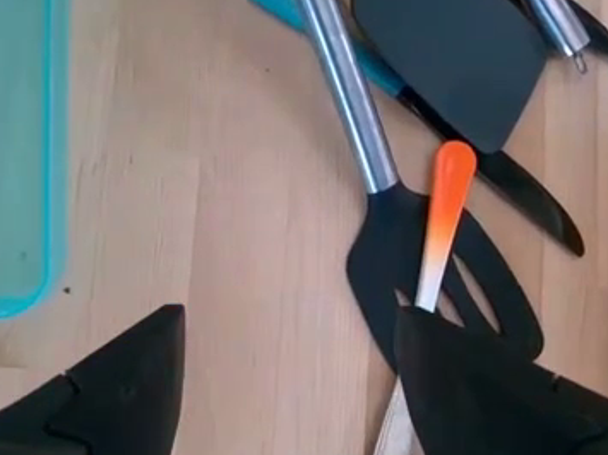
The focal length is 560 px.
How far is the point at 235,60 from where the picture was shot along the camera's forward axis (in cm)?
29.0

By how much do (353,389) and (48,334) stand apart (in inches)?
6.03

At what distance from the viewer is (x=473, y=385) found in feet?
0.261

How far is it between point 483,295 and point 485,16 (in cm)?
14.7

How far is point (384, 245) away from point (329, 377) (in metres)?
0.073

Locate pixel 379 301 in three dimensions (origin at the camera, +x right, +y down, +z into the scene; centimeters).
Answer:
(3.8, 3.8, 29.0)

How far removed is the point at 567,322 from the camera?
1.038ft

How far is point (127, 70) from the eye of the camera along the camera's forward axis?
0.907 feet

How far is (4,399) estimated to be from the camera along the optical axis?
246mm

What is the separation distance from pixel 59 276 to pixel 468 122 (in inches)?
8.79

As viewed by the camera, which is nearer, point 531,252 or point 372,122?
point 372,122

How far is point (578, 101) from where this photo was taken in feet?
1.092

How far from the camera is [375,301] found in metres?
0.290

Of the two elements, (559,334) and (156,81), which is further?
(559,334)

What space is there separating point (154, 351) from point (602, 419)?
5.7 centimetres

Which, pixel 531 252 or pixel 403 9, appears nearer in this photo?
pixel 403 9

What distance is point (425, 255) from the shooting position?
0.963 ft

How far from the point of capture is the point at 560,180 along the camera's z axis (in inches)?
12.80

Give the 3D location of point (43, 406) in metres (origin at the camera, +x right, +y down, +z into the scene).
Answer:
(-0.031, 0.021, 0.062)

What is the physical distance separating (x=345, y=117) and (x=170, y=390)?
200 millimetres

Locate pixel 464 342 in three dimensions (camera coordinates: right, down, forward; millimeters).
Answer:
(25, 18, 89)
